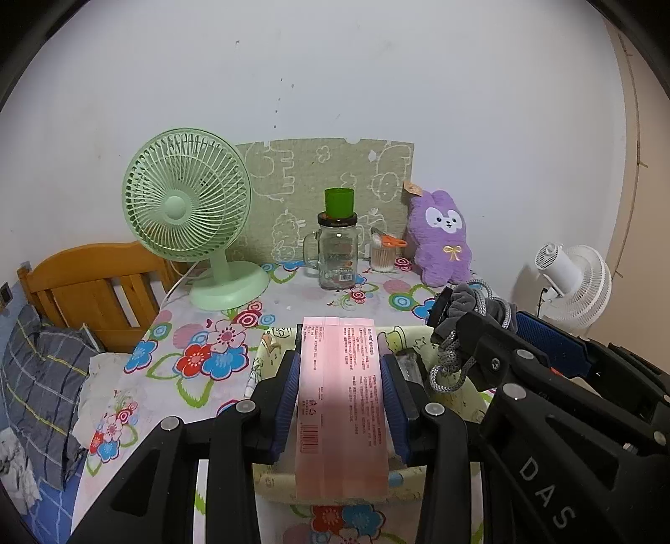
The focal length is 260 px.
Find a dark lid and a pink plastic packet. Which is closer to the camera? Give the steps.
Dark lid: at (329, 221), depth ~ 42.9 cm
Pink plastic packet: at (340, 452), depth ~ 8.9 cm
Compare the depths: 8.9 < 42.9
Closer: pink plastic packet
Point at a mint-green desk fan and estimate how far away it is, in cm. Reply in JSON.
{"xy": [187, 186], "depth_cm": 28.3}
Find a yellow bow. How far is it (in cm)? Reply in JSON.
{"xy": [452, 250], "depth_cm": 48.5}
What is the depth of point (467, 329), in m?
0.11
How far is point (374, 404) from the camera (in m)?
0.10
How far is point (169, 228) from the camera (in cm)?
30.7
